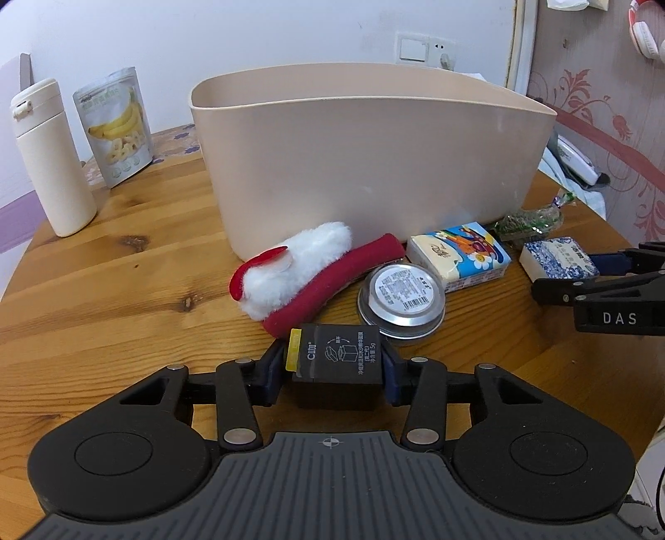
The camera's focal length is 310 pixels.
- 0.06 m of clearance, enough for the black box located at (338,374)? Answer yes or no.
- Yes
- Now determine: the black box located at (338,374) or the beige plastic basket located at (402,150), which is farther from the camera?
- Seen from the camera, of the black box located at (338,374) and the beige plastic basket located at (402,150) the further one is the beige plastic basket.
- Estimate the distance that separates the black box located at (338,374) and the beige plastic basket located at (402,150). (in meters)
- The actual distance between the black box located at (338,374) and the beige plastic basket located at (402,150) is close to 0.122 m.
